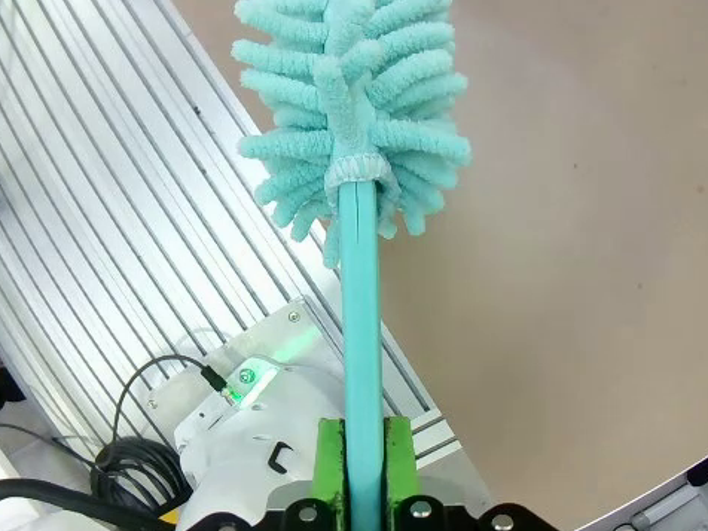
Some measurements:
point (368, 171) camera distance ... 0.14 m
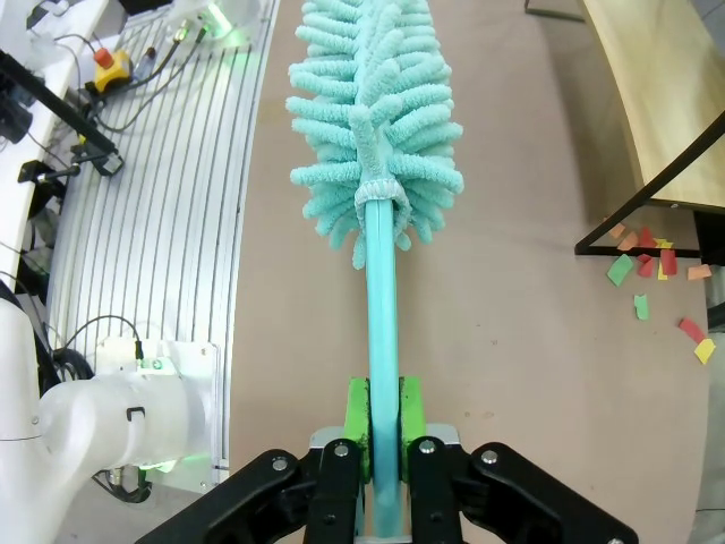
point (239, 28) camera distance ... 0.71 m
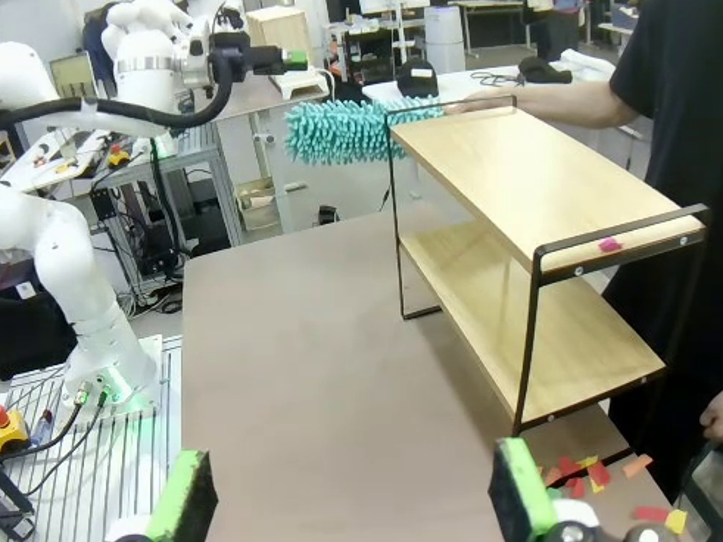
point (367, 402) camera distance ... 0.76 m
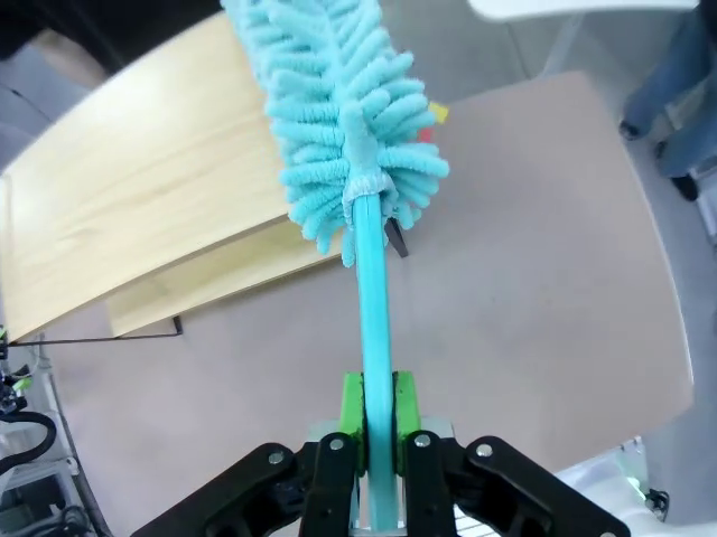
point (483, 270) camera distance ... 0.56 m
